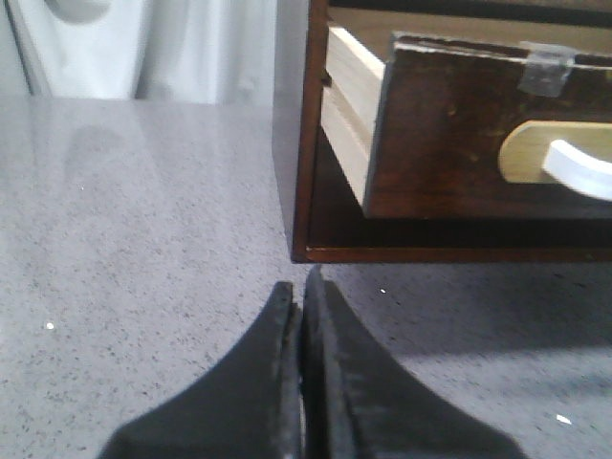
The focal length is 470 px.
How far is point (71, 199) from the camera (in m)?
0.437
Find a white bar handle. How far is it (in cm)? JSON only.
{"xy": [583, 172], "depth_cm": 18.6}
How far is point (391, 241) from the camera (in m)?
0.373
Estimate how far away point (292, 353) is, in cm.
9.5
